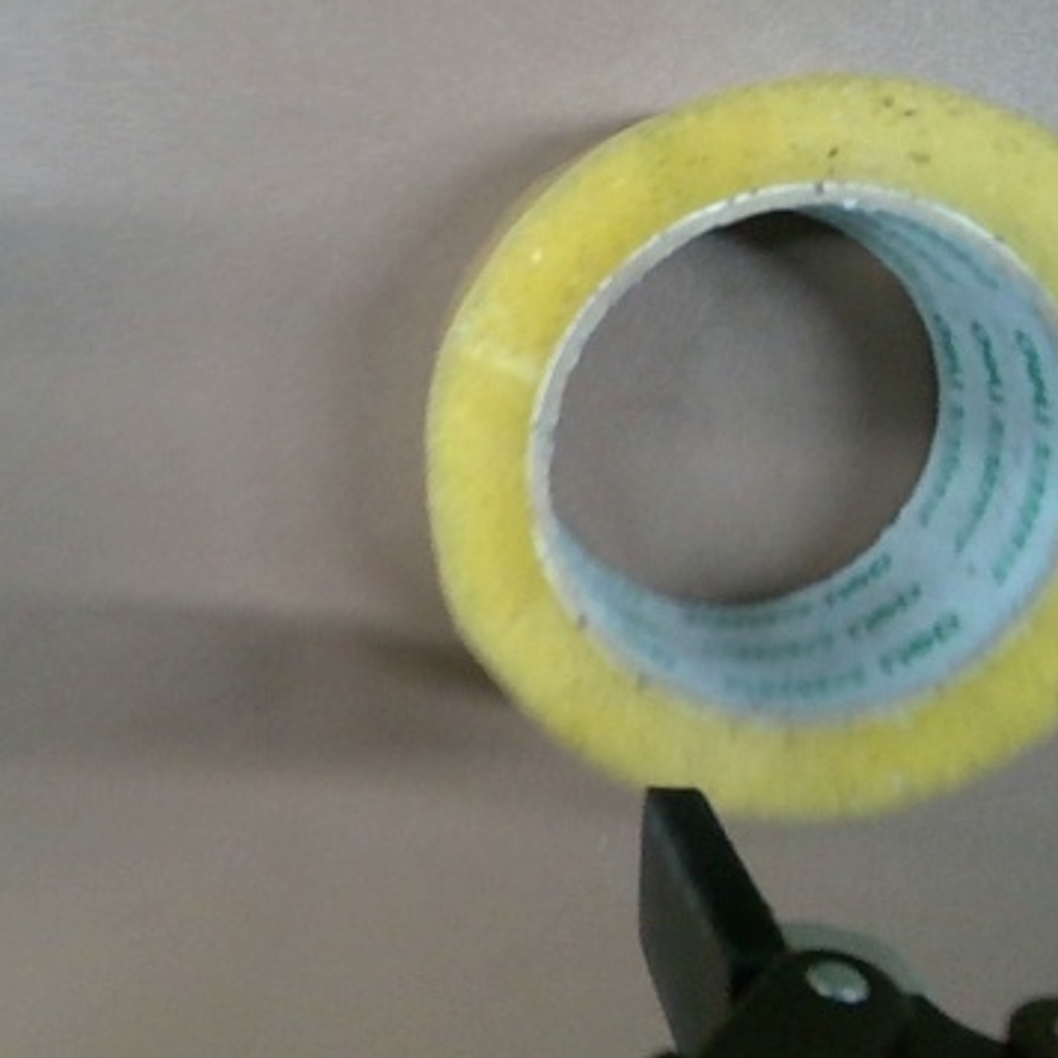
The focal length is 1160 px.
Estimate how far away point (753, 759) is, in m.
0.17
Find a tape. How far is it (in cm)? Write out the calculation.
Pixel: (860, 690)
Edges: (817, 78), (817, 815)
Span in the image = 815 − 78 = 737 px
Physical span ≈ 10.9 cm
Distance from the camera = focal length × physical span ÷ span in the image = 1160 × 10.9 ÷ 737 = 17.2 cm
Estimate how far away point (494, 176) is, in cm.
20.7
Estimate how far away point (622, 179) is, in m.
0.16
